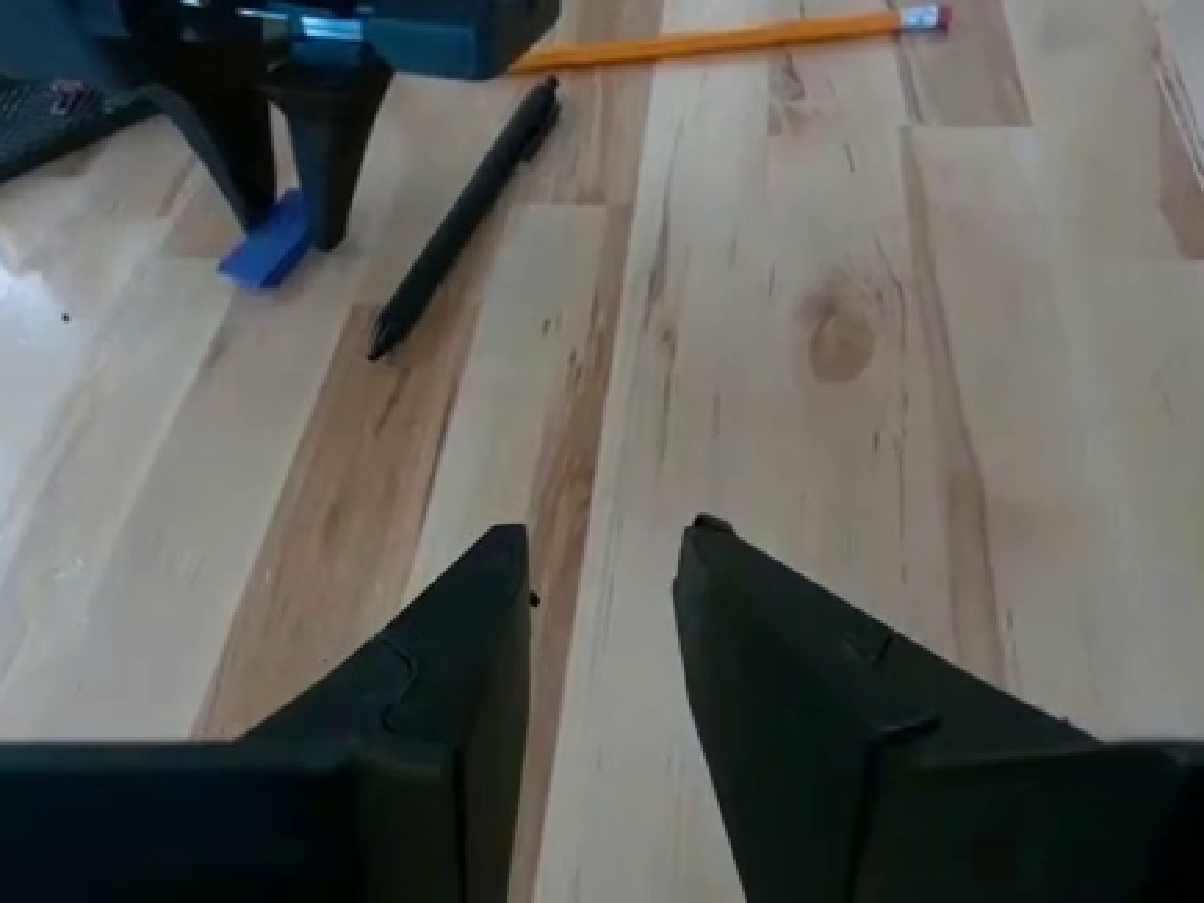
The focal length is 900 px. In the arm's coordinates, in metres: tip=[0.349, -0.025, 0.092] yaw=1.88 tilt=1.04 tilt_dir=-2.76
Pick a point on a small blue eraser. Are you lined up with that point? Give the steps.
Small blue eraser: at (261, 264)
Where the gripper would land if it went straight down: (648, 807)
Error right in the picture ≈ -0.114 m
Error up in the picture ≈ 0.174 m
Picture right, in the arm's axes = (cos(yaw), sin(yaw)) = (cos(1.88), sin(1.88)) = (-0.304, 0.953)
Picture up, in the arm's axes = (-sin(yaw), cos(yaw)) = (-0.953, -0.304)
Move = error right * picture right + error up * picture up = -0.114 * (-0.304, 0.953) + 0.174 * (-0.953, -0.304) = (-0.131, -0.162) m
Goal = tip + move = (0.349, -0.025) + (-0.131, -0.162) = (0.218, -0.187) m
Length of the move = sqrt((-0.131)^2 + (-0.162)^2) = 0.208 m
Lined up (within 0.02 m)? 0.208 >= 0.02, so no
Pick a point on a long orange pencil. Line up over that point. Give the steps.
Long orange pencil: at (920, 18)
Where the gripper would land if it went straight down: (648, 807)
Error right in the picture ≈ 0.125 m
Error up in the picture ≈ 0.274 m
Picture right, in the arm's axes = (cos(yaw), sin(yaw)) = (cos(1.88), sin(1.88)) = (-0.304, 0.953)
Picture up, in the arm's axes = (-sin(yaw), cos(yaw)) = (-0.953, -0.304)
Move = error right * picture right + error up * picture up = 0.125 * (-0.304, 0.953) + 0.274 * (-0.953, -0.304) = (-0.299, 0.036) m
Goal = tip + move = (0.349, -0.025) + (-0.299, 0.036) = (0.050, 0.011) m
Length of the move = sqrt((-0.299)^2 + 0.036^2) = 0.301 m
Lined up before moving (within 0.02 m)? 0.301 >= 0.02, so no
